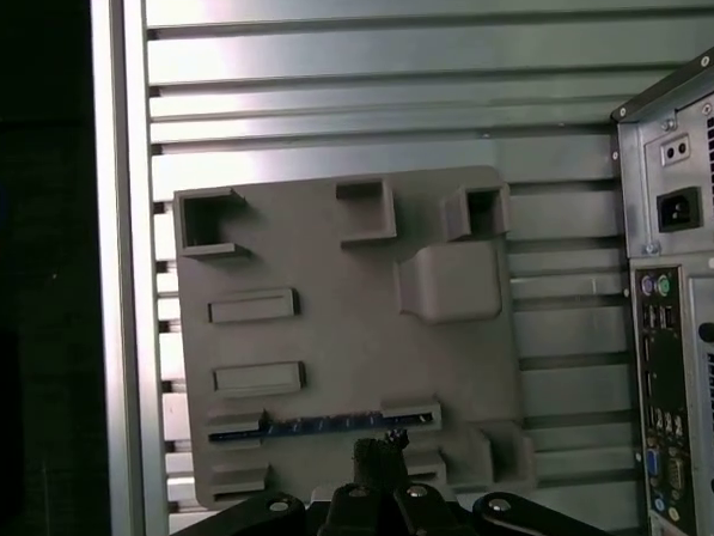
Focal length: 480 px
Question: What's the range from the camera to the grey fixture block at (325, 339)? Reply in plain English.
Answer: The depth at the grey fixture block at (325, 339) is 30.9 centimeters.

Question: As seen in the photo, which lies farther from the camera: the spot at (1, 66) or the spot at (681, 442)? Reply in plain English.
Answer: Comparing the spot at (1, 66) with the spot at (681, 442), the object at greater depth is the spot at (1, 66).

Question: Tell me how far into the scene the spot at (676, 445) sits, measured from the camera. Reply in plain English.
Answer: The spot at (676, 445) has a depth from the camera of 27.9 centimeters.

